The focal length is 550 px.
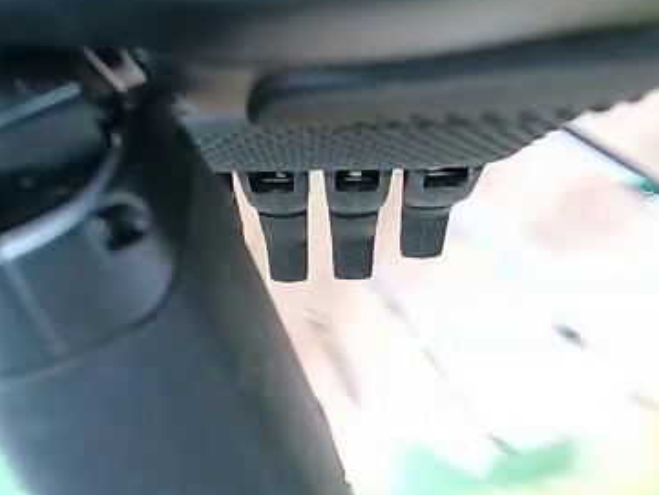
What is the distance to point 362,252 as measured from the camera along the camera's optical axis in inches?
6.54

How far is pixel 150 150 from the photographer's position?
0.180 ft

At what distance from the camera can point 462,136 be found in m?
0.077

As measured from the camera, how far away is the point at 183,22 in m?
0.049

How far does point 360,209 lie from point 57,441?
0.102m

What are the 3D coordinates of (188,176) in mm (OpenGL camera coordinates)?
(-15, 7, -59)

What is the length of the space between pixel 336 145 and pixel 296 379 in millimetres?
33

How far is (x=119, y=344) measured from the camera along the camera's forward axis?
0.052 meters

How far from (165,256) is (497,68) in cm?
3.7

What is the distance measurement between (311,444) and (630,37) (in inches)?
2.20

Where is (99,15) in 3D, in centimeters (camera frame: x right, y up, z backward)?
(-1.9, 1.9, -4.8)

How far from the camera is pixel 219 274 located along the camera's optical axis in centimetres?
6.0

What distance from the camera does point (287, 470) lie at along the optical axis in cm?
6.6

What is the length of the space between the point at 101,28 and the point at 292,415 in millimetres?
47

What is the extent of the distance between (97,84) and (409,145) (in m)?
0.042

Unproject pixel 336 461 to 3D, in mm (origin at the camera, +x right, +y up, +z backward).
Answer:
(1, -31, -78)

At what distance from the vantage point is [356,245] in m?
0.162

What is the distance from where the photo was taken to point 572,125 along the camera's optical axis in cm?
38.9
